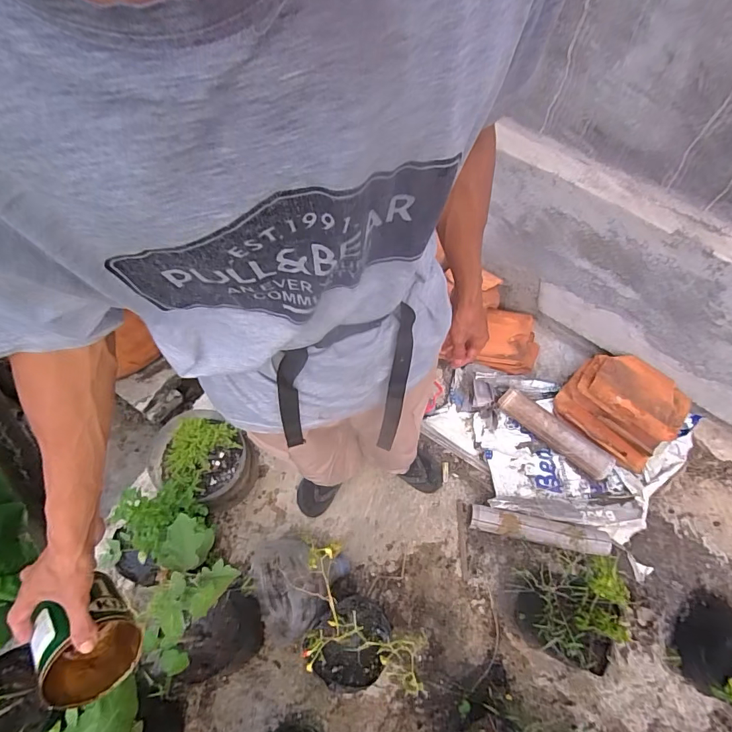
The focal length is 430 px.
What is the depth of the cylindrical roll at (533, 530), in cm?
122.9
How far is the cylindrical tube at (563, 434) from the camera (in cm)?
133.8
